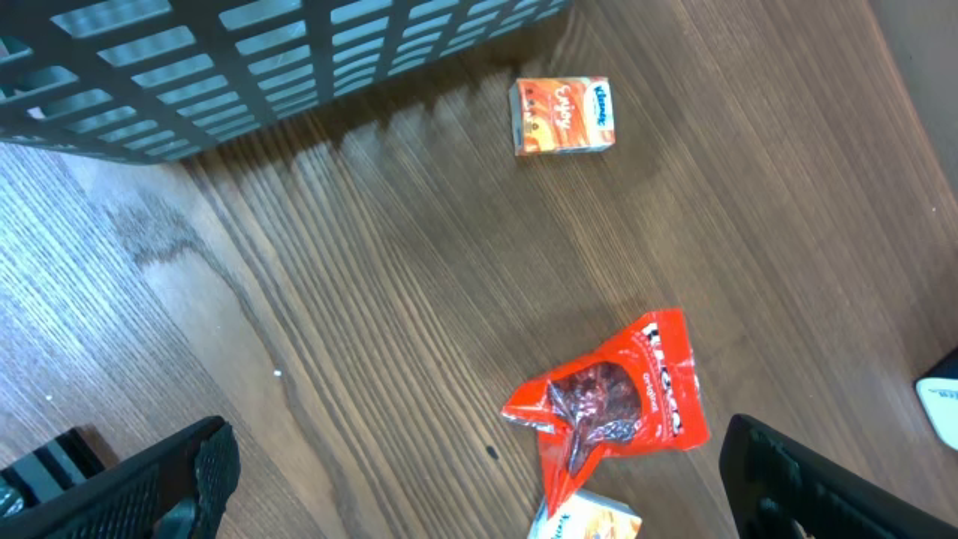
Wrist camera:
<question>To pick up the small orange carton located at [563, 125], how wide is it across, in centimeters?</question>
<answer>7.6 cm.</answer>
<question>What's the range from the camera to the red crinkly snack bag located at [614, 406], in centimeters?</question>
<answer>34.6 cm.</answer>
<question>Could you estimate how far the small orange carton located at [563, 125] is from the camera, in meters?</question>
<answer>0.357 m.</answer>
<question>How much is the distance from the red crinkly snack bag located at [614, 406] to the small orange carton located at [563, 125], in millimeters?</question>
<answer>207 mm.</answer>
